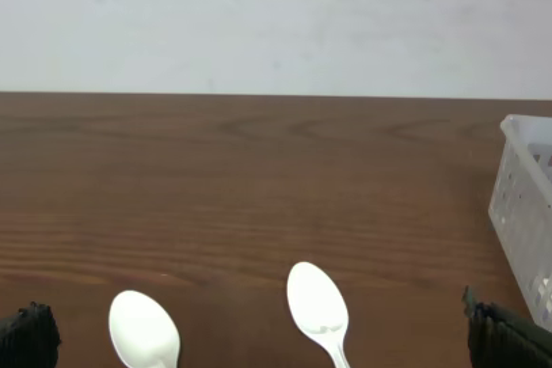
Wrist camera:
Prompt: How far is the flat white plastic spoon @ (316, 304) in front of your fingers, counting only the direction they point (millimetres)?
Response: approximately 154 mm

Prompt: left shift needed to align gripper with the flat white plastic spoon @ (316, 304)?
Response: no

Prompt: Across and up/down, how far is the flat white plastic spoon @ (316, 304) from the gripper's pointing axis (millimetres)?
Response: 39 mm to the right and 136 mm down

